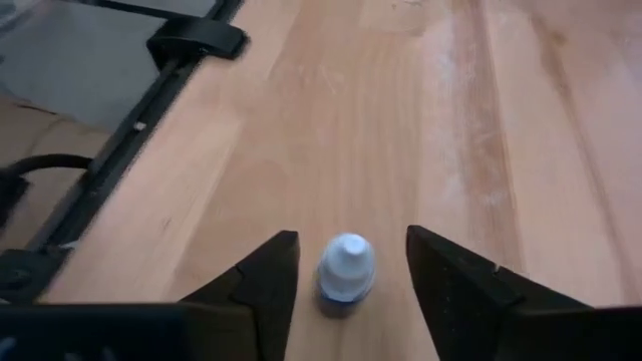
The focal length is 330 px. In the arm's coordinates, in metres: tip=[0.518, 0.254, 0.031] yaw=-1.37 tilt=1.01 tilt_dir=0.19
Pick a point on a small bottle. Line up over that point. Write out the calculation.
Small bottle: pixel (346, 270)
Going straight down, the gripper lands at: (347, 270)
Gap right in the picture: about -0.004 m
Gap up in the picture: about -0.016 m
Picture right, in the arm's axes = (cos(yaw), sin(yaw)) = (cos(-1.37), sin(-1.37)) = (0.199, -0.980)
Picture up, in the arm's axes = (-sin(yaw), cos(yaw)) = (0.980, 0.199)
Move = gap right * picture right + gap up * picture up = -0.004 * (0.199, -0.980) + (-0.016) * (0.980, 0.199) = (-0.016, 0.001) m
Target = tip + move = (0.518, 0.254) + (-0.016, 0.001) = (0.502, 0.255) m
Distance to move = sqrt((-0.016)^2 + 0.001^2) = 0.016 m
Lined up to begin with (within 0.02 m)? 0.016 < 0.02, so yes
